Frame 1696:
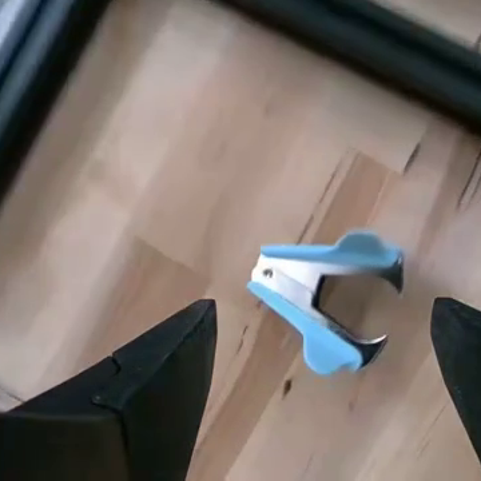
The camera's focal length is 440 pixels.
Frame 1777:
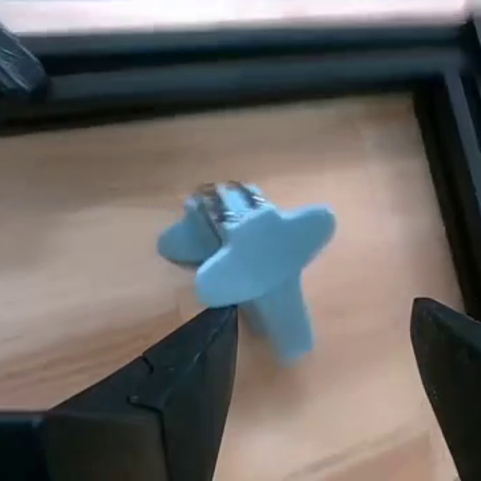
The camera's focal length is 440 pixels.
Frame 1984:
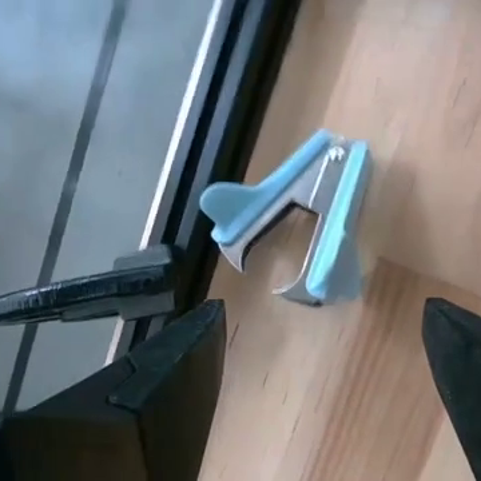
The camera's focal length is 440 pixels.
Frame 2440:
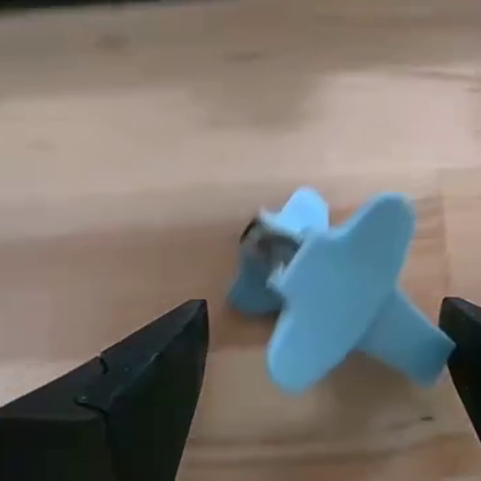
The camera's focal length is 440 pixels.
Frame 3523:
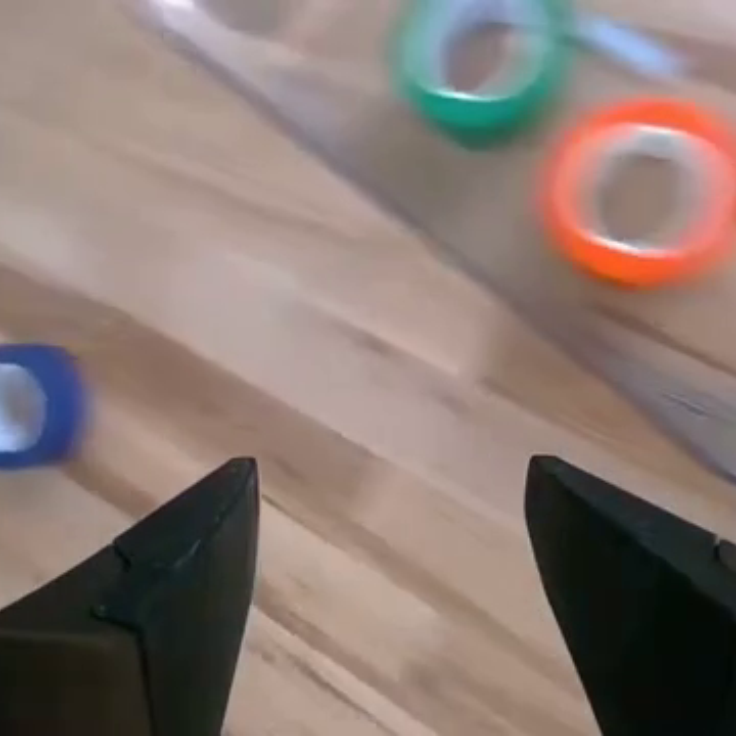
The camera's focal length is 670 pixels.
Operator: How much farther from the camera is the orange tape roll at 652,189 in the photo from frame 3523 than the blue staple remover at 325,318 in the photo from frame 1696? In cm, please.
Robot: 8.9 centimetres
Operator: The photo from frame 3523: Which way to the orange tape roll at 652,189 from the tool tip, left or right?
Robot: right
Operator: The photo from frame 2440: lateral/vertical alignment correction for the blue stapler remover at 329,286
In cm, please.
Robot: left: 0.3 centimetres, up: 1.7 centimetres
